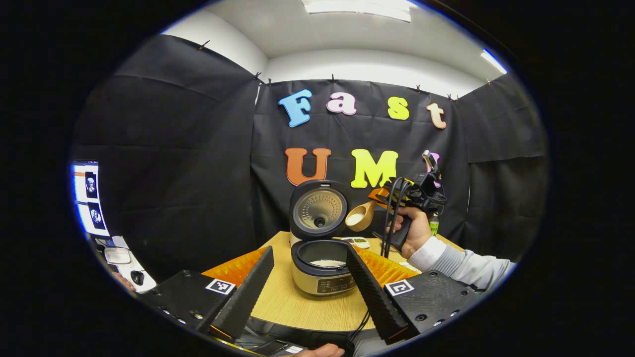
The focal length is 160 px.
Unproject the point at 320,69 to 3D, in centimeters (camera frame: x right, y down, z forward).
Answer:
(4.0, -118.8, 115.7)

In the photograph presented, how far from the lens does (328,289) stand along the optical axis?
1.062ft

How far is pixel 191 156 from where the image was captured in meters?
0.630

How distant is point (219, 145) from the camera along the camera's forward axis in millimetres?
784

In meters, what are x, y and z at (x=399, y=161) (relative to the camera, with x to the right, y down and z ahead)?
(0.568, -0.139, 0.971)

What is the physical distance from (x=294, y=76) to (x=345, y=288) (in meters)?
1.671

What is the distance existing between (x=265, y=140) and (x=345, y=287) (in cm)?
103.5

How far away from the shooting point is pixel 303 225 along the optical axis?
1.698 ft

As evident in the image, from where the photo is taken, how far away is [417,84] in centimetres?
95.1

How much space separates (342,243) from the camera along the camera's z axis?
0.507m

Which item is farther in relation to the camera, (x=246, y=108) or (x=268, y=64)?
(x=268, y=64)

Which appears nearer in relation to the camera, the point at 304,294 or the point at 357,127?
the point at 304,294

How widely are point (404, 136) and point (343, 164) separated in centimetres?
51.5

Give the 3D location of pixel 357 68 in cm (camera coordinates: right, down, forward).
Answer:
(38.7, -118.8, 110.9)

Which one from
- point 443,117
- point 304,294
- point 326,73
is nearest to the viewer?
point 304,294

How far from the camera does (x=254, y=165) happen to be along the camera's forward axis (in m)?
1.003

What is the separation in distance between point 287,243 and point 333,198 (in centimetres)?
45.7

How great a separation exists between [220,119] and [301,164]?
0.626 metres

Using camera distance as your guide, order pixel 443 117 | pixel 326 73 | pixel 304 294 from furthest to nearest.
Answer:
pixel 326 73, pixel 443 117, pixel 304 294

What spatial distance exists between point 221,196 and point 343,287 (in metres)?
0.817

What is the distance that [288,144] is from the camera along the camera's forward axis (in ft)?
3.421

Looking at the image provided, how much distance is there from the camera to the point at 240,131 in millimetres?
912

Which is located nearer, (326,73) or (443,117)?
(443,117)
